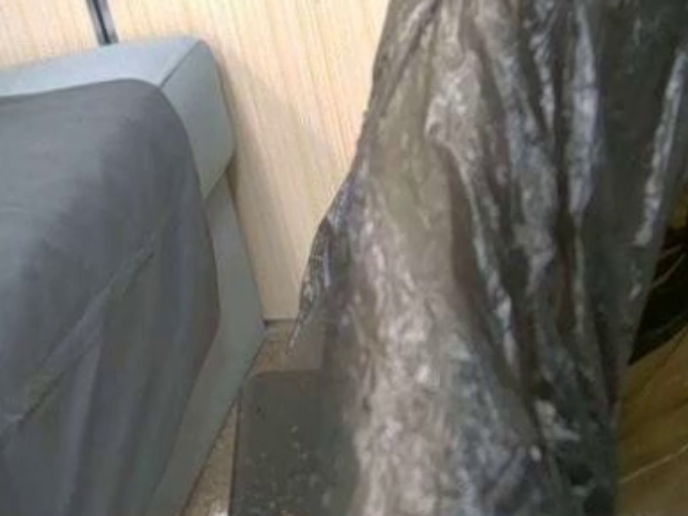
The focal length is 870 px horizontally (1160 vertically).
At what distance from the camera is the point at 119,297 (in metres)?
0.652

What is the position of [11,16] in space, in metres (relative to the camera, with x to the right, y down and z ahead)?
(-0.353, -0.191, 0.906)

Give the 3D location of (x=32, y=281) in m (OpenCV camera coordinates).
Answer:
(-0.211, 0.012, 0.577)

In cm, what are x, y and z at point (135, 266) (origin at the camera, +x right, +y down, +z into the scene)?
(-16.4, 0.6, 67.3)

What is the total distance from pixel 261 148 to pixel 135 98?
18.9 centimetres

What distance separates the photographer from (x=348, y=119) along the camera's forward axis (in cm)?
86.4

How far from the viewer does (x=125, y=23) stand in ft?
2.864

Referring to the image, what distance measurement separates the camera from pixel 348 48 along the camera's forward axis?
2.689 feet

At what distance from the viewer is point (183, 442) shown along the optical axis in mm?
748

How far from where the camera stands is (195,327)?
75.8 cm

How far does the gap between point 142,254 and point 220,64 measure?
0.233 m

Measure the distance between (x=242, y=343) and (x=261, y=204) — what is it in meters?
0.118

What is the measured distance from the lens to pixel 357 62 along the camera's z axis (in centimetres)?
82.7

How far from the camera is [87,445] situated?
60.2cm

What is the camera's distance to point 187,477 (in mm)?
763
